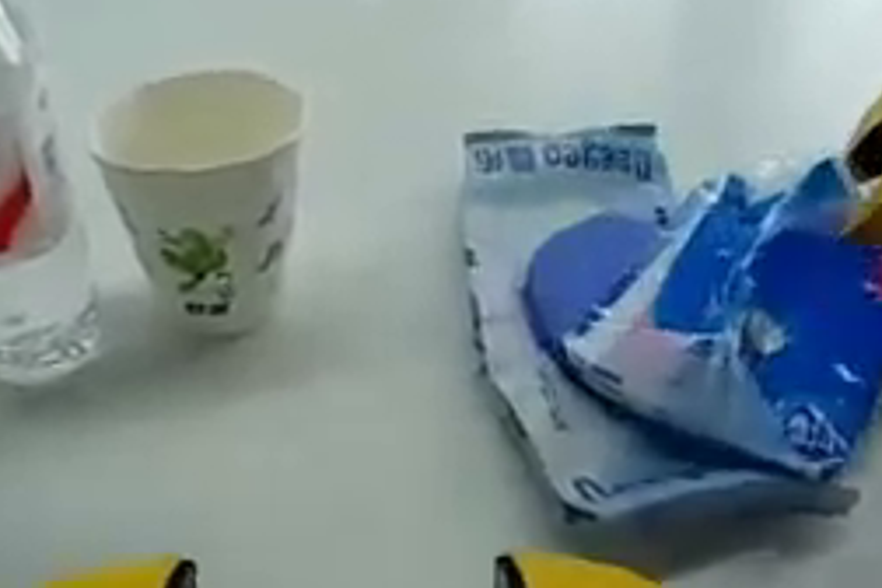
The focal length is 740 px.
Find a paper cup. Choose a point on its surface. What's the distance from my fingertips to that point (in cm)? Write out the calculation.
Where the fingertips would meet: at (332, 524), depth ≈ 12.4 cm
Paper cup: at (159, 131), depth ≈ 26.5 cm
Forward = object depth − fingertip depth = 26.5 − 12.4 = 14.1 cm
Right of the fingertips ≈ -6.7 cm
Down from the fingertips ≈ -9.0 cm
Distance = √(forward² + right² + down²) = √(14.1² + (-6.7)² + (-9.0)²) = 18.0 cm
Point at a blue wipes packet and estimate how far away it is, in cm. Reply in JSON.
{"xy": [750, 341], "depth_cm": 22.3}
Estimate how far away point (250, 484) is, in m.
0.225
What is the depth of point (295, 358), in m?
0.267
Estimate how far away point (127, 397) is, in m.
0.252
